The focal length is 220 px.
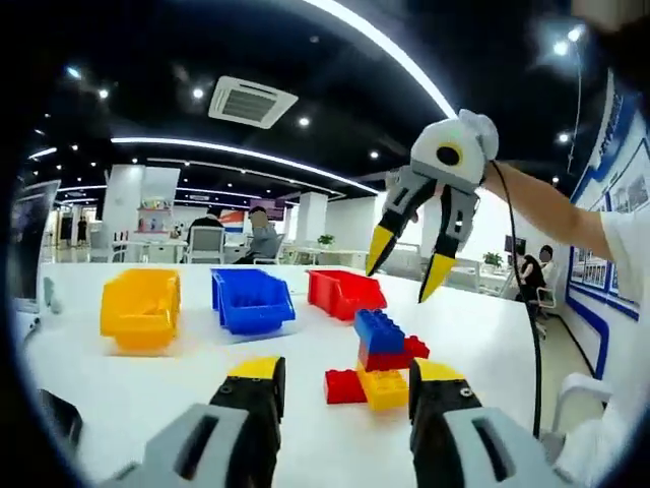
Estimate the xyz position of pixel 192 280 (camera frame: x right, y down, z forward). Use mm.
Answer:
(-470, 56, 563)

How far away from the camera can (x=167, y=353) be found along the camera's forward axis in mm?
184

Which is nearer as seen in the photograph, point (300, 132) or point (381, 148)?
point (300, 132)

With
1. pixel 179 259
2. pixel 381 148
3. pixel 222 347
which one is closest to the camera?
pixel 222 347

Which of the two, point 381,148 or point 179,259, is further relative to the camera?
point 381,148

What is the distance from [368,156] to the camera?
3.87 m

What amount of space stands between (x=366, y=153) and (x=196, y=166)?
392.2 centimetres

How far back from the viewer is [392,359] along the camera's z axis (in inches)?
6.90

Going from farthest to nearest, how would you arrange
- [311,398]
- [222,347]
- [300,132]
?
[300,132] → [222,347] → [311,398]

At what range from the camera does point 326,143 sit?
11.361 feet

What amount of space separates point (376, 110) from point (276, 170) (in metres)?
3.05

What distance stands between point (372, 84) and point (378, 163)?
2.38m

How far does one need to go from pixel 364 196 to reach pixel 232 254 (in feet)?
12.94

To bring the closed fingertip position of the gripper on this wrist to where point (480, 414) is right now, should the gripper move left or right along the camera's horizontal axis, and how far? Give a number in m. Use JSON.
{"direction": "right", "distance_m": 0.048}

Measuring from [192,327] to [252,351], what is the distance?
12.1cm

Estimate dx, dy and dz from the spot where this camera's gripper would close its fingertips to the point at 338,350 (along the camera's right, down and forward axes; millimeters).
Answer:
(0, 75, 166)

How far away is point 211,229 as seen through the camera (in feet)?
7.30

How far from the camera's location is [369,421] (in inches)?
5.92

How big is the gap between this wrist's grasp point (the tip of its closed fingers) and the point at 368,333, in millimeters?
67

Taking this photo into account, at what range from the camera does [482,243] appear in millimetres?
3863

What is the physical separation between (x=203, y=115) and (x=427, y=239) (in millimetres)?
5103

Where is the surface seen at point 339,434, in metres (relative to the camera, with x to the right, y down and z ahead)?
(0.000, 0.139, 0.132)

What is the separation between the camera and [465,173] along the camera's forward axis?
17.1 centimetres

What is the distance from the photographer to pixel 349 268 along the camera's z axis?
4.279 ft

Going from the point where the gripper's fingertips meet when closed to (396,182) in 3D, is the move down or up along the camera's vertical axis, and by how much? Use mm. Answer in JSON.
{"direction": "up", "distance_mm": 140}

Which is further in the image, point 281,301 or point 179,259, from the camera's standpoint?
point 179,259

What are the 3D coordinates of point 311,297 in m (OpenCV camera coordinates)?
(-0.069, 0.083, 0.502)
